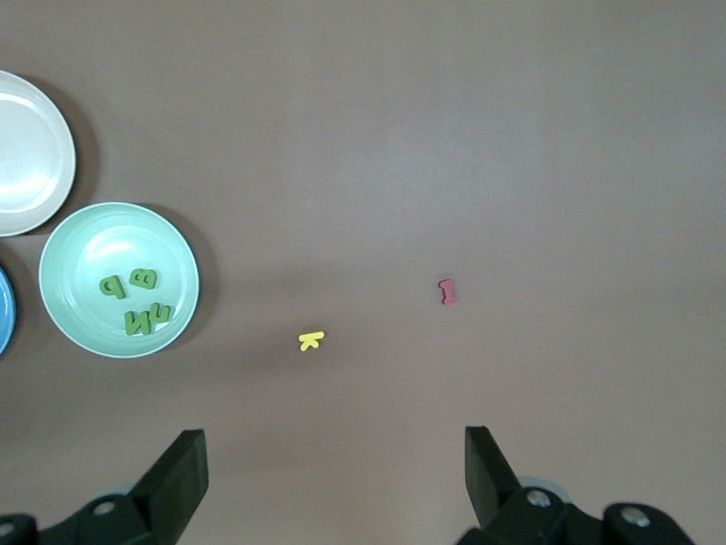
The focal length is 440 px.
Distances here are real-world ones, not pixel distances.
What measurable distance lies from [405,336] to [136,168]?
41.2cm

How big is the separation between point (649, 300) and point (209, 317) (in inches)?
23.74

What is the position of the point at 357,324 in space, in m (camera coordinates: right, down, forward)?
(-0.010, 0.067, 0.593)

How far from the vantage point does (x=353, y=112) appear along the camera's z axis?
0.558 meters

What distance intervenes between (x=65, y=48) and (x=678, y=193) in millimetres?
812

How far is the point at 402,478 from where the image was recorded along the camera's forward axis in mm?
624

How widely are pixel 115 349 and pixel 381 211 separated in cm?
38.8

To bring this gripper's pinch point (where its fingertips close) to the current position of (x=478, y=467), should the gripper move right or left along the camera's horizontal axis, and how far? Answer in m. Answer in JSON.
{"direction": "right", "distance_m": 0.044}

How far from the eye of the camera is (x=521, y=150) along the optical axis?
572mm

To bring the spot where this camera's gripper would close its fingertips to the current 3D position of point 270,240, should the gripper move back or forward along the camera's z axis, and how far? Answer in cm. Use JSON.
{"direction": "forward", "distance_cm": 41.0}

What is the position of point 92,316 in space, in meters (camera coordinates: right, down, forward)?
(-0.357, 0.055, 0.569)

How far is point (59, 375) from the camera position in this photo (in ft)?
1.921

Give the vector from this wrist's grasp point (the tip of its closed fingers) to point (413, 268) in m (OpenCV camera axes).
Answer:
(0.075, -0.068, 0.422)

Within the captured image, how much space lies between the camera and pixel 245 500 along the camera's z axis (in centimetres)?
61.8

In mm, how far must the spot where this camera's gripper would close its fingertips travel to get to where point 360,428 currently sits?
474

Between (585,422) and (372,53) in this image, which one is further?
(585,422)

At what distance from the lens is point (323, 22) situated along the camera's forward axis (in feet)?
1.781

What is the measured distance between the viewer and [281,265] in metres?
0.578

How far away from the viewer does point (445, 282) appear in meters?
0.584

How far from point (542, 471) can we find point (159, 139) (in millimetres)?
695

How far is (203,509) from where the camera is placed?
618 mm

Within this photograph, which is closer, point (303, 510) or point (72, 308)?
point (72, 308)

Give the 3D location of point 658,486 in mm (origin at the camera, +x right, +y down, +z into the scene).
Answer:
(432, 313, 641)

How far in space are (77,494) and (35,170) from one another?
44.2 centimetres
